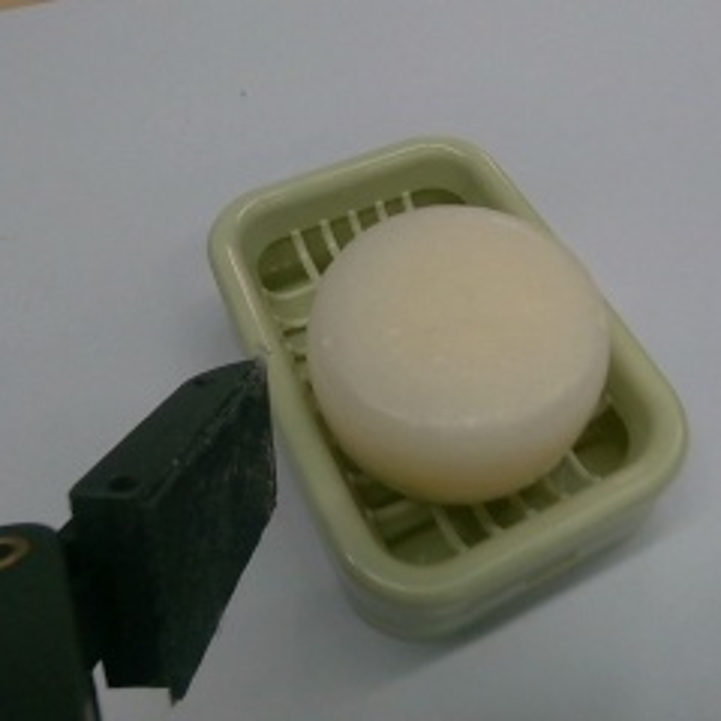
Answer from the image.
Could you tell me the width of the cream round soap ball @ (458,319)?
Around 6.4cm.

